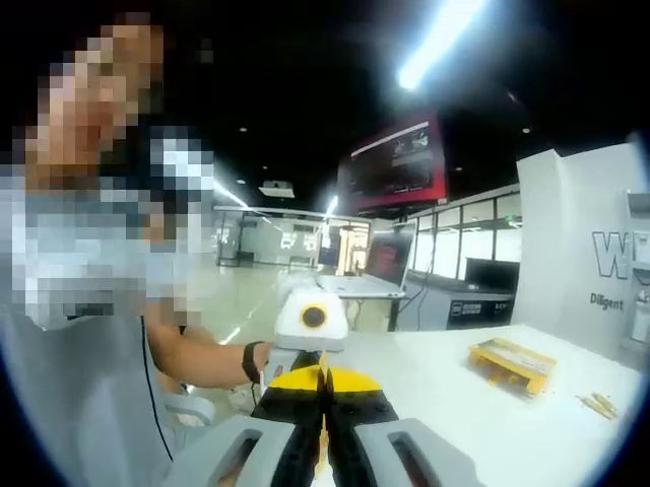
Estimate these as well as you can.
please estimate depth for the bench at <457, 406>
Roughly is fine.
11 inches

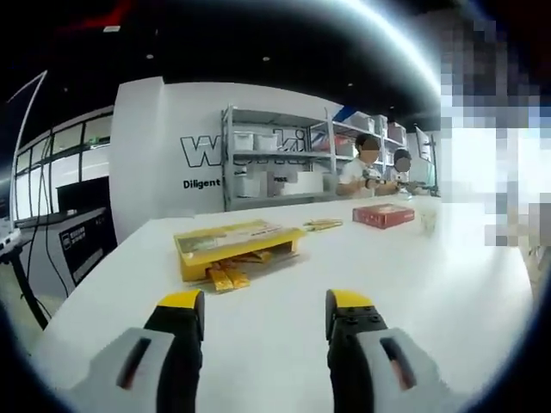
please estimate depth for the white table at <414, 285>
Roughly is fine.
8 inches

